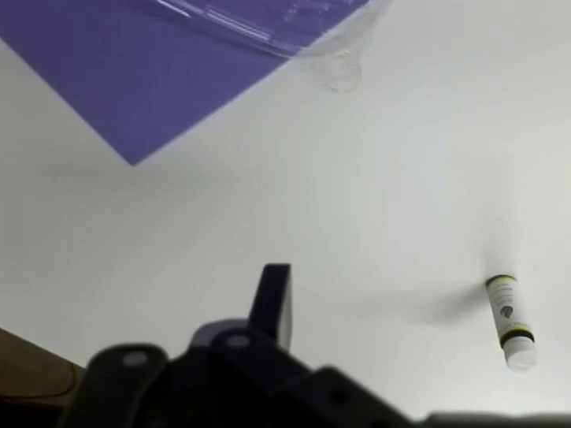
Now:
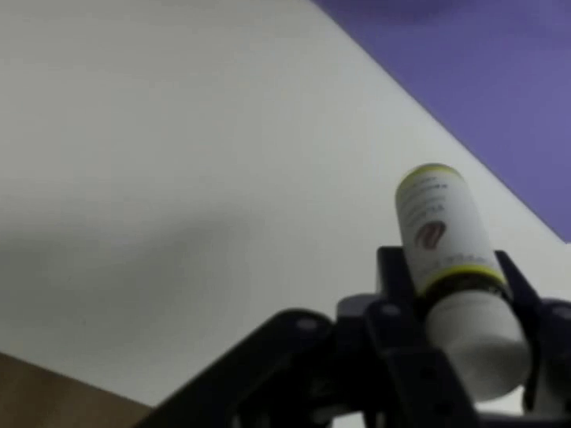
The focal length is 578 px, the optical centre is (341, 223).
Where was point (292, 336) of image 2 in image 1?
on the gripper
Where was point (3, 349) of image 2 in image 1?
out of view
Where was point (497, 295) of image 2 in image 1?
on the gripper
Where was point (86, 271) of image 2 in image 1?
out of view
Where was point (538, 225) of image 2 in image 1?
[102, 143]
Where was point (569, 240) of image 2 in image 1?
[130, 161]
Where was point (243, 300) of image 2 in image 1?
out of view
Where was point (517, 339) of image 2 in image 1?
on the gripper
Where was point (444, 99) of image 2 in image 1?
[1, 21]
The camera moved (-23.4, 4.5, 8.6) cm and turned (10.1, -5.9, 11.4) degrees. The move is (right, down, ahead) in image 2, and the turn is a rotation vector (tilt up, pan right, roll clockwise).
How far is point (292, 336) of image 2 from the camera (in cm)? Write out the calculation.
In image 1: it moves with the camera, so can't triangulate
Estimated depth ≈ 11.5 cm
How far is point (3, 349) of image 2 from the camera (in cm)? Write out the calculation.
In image 1: out of view, so can't triangulate
Estimated depth ≈ 37.1 cm
